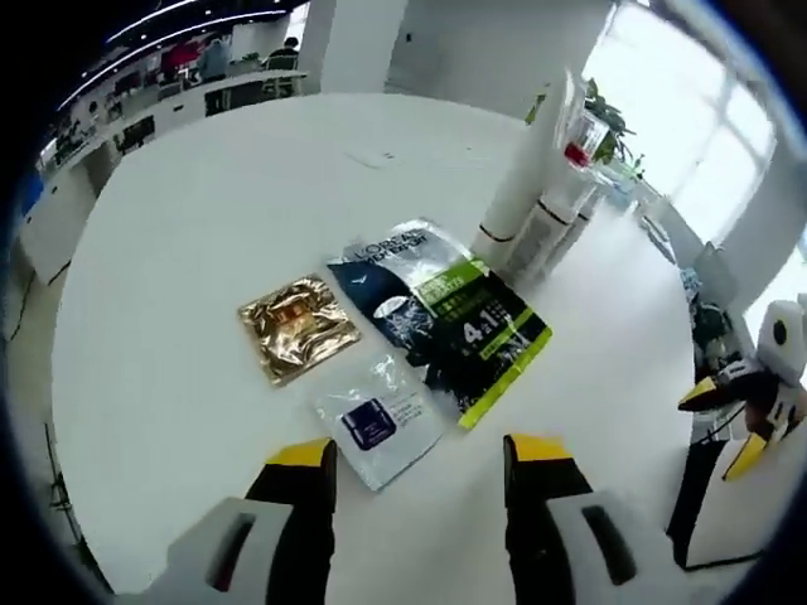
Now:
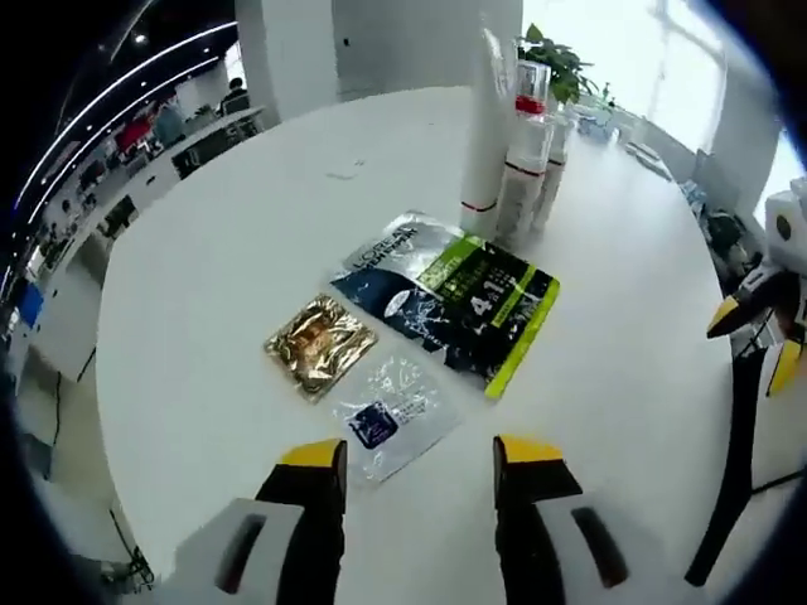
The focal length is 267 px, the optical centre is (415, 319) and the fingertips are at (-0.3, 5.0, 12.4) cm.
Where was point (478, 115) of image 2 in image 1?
[529, 150]
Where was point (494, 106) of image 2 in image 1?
[547, 147]
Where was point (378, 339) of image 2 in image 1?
[362, 338]
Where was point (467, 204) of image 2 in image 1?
[485, 230]
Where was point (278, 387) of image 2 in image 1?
[244, 359]
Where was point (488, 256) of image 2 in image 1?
[490, 286]
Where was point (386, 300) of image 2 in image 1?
[379, 301]
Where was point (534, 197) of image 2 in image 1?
[553, 243]
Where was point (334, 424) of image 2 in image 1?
[299, 415]
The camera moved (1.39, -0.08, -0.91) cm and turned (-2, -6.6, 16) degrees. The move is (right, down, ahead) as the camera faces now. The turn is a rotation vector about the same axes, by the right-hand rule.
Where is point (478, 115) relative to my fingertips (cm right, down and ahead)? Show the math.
Match in image 1: (529, 150)
Lens distortion: significant, but it mostly cancels in the depth
Without the rotation = (529, 150) rotated by (2, 6.6, -16) degrees = (513, 97)
Shift in x = 513 - 478 = 35 px
Pixels from centre = 513 - 415 = 98 px
Depth = (focal length * move right - pixels from centre * move ahead) / shift = (267 * 1.39 - 98 * (-0.91)) / 35 = (371.13 - (-89.18)) / 35 = 460.31 / 35 = 13.2 cm
Right of the camera ~ 4.1 cm
Down from the camera ~ -13.2 cm
From the fingertips = (right, down, depth) - fingertips = (4.1, -13.2, 13.2) - (-0.3, 5.0, 12.4) = (4.4, -18.2, 0.8) cm
If I closed now, would that point be between the fingertips? no
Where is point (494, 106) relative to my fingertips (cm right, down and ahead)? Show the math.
Match in image 1: (547, 147)
Lens distortion: significant, but it mostly cancels in the depth
Without the rotation = (547, 147) rotated by (2, 6.6, -16) degrees = (531, 86)
Shift in x = 531 - 494 = 37 px
Pixels from centre = 531 - 415 = 116 px
Depth = (focal length * move right - pixels from centre * move ahead) / shift = (267 * 1.39 - 116 * (-0.91)) / 37 = (371.13 - (-105.56)) / 37 = 476.69 / 37 = 12.9 cm
Right of the camera ~ 5.3 cm
Down from the camera ~ -14.1 cm
From the fingertips = (right, down, depth) - fingertips = (5.3, -14.1, 12.9) - (-0.3, 5.0, 12.4) = (5.6, -19.1, 0.5) cm
If I closed now, would that point be between the fingertips? no
